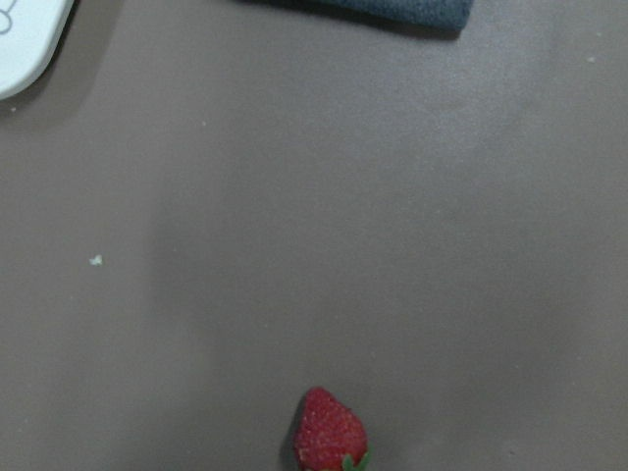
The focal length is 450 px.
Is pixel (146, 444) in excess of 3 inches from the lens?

yep

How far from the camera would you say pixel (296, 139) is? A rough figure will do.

21 centimeters

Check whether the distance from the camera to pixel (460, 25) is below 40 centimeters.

yep

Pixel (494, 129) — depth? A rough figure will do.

21 centimeters

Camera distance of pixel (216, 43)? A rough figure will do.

22 centimeters

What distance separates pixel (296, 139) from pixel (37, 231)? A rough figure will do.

13 centimeters

